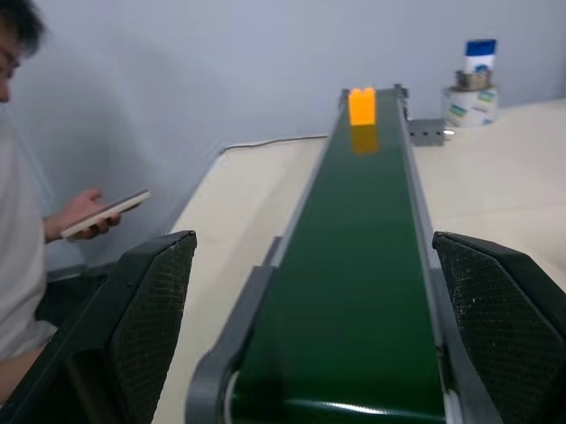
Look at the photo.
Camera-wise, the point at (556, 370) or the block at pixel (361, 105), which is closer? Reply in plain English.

The point at (556, 370) is in front.

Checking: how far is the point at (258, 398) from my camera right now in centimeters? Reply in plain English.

The depth is 13.5 cm.

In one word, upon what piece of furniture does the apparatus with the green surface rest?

Table

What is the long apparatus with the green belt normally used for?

Transporting items along a line

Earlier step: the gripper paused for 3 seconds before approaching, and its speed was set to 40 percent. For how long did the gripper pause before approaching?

The gripper paused for 3 seconds.

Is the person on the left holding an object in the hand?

Yes, a thin, flat object

